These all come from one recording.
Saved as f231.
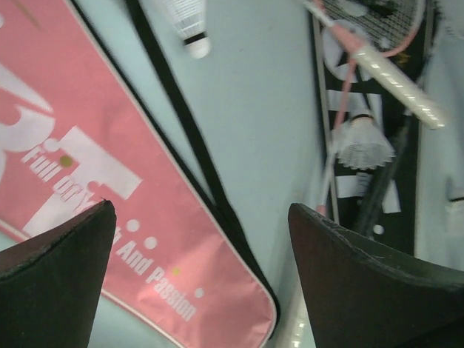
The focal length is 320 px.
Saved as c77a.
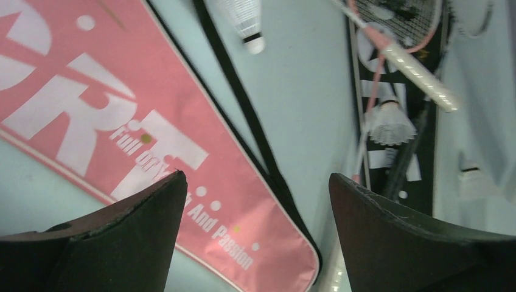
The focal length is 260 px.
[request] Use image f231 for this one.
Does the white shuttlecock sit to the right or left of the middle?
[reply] right
